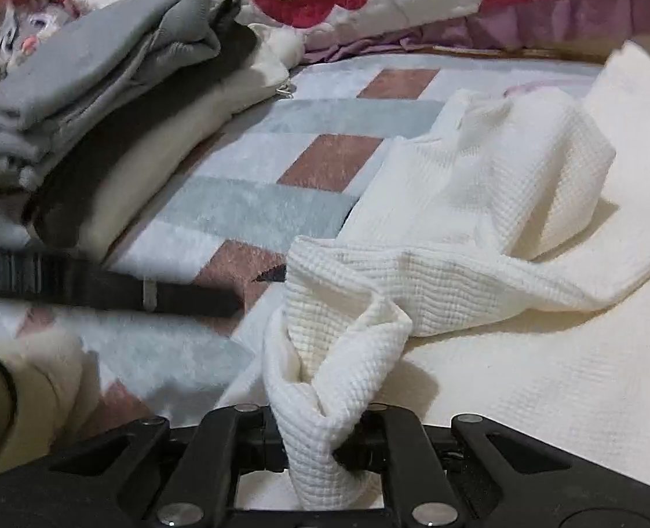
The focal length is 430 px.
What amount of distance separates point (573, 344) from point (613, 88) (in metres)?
0.165

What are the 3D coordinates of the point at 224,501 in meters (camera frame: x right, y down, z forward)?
(-0.016, 0.037, 0.060)

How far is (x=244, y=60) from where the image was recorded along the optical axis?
466 mm

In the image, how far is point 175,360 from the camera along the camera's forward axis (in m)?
0.272

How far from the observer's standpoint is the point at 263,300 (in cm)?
27.9

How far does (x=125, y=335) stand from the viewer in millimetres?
309

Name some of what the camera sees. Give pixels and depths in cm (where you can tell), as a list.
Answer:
- checked blanket (289, 164): 37.6 cm
- cream waffle garment (515, 216)

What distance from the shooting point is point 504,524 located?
50 millimetres

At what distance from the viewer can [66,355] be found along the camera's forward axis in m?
0.275

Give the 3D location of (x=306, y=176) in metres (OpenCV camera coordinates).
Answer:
(-0.015, -0.073, 0.355)

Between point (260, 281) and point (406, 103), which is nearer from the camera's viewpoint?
point (260, 281)

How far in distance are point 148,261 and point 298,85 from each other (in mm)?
274

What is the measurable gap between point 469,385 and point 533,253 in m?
0.060

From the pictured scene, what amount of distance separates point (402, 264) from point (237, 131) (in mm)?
374

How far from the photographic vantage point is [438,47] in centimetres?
43.6

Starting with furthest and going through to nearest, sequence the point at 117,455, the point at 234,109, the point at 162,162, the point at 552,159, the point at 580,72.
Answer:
1. the point at 234,109
2. the point at 162,162
3. the point at 580,72
4. the point at 552,159
5. the point at 117,455

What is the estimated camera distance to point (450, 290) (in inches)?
5.72

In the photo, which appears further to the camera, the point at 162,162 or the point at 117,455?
the point at 162,162
